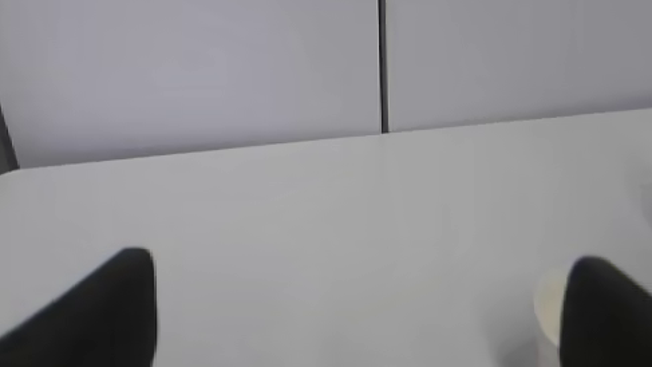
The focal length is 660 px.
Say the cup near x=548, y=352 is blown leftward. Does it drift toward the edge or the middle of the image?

The middle.

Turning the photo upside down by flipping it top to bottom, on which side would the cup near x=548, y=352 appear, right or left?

Right.

